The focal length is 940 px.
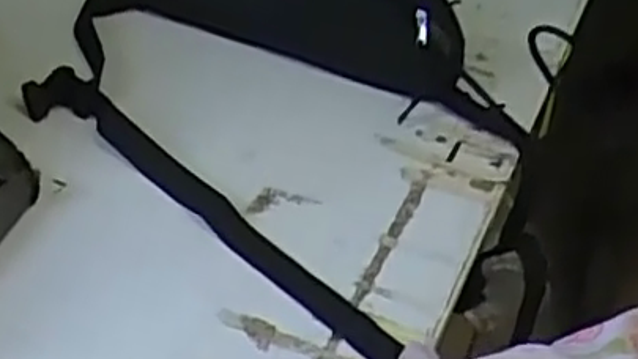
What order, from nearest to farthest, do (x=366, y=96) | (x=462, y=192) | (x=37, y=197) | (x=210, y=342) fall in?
(x=210, y=342), (x=37, y=197), (x=462, y=192), (x=366, y=96)

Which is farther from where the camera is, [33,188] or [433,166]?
[433,166]

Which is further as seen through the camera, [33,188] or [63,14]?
[63,14]

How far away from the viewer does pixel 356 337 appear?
56.6 centimetres

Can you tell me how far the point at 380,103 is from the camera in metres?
0.755

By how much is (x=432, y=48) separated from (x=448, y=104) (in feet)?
0.148

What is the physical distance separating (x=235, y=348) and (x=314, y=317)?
5.3cm

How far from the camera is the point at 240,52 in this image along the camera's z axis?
2.570ft

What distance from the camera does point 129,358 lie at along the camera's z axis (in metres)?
0.541

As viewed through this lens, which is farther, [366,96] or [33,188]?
[366,96]

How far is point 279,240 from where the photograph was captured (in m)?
0.658

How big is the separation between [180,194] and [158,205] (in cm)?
1.7

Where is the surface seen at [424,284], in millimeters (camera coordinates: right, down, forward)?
(68, 68, 612)

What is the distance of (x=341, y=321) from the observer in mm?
571

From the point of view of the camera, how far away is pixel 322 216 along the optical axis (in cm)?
66.7

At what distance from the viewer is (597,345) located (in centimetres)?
41.0

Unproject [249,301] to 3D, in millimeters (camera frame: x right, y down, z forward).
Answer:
(-43, 76, 581)

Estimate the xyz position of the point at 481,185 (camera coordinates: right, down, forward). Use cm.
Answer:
(11.6, 0.5, 68.9)

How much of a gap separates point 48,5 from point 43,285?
0.272 m

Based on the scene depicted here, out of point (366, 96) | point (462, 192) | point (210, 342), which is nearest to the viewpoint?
point (210, 342)

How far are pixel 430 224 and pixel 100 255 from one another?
8.88 inches

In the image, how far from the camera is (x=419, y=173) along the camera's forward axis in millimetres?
684

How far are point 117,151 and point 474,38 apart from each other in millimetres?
325
